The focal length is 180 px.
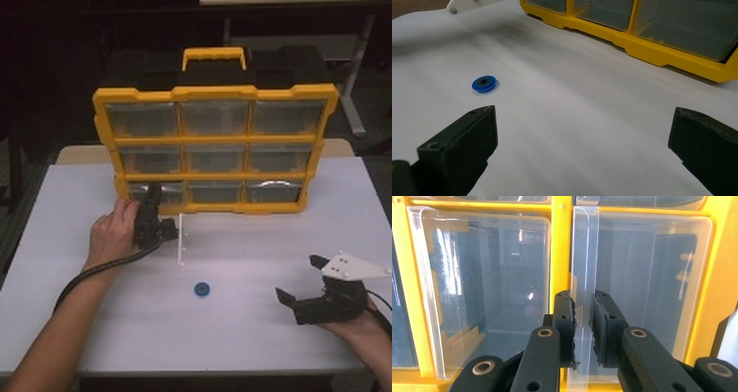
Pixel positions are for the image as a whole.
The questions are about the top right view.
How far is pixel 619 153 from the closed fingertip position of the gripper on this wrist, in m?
0.071

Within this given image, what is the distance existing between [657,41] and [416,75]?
339 mm

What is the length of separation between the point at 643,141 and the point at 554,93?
0.355ft

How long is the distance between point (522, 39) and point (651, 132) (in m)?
0.252

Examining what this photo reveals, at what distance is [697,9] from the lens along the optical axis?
0.625ft

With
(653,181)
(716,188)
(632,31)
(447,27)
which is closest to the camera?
(716,188)

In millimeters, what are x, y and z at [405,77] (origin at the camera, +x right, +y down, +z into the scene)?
(-222, -29, 246)

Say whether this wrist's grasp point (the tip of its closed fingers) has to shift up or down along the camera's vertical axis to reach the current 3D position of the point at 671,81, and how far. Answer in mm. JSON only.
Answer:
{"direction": "up", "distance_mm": 30}

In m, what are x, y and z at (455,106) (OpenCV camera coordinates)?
(-0.126, 0.009, 0.203)

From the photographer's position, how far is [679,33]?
21.5cm

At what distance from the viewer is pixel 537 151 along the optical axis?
0.526ft

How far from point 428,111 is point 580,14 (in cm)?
26.4

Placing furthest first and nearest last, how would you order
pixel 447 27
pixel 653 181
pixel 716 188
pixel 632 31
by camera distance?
pixel 447 27
pixel 632 31
pixel 653 181
pixel 716 188

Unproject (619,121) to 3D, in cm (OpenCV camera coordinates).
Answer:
(5.6, 2.3, 18.0)

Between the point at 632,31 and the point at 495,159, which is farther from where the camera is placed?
the point at 632,31

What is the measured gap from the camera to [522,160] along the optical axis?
15.5 cm

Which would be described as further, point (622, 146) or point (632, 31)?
point (632, 31)

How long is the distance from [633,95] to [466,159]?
184 mm

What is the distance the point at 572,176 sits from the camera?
143 millimetres

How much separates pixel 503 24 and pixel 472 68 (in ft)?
0.488

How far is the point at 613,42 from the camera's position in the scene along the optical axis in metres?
0.272

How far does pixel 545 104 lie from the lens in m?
0.200

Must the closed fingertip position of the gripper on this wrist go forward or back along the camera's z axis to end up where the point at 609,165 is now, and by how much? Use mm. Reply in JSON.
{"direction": "forward", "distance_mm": 36}

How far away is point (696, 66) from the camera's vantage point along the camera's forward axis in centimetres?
21.0

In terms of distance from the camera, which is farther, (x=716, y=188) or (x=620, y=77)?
(x=620, y=77)

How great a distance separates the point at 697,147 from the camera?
74 millimetres

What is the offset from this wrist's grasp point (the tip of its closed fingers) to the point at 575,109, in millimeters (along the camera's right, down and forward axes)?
(3, 3, 82)
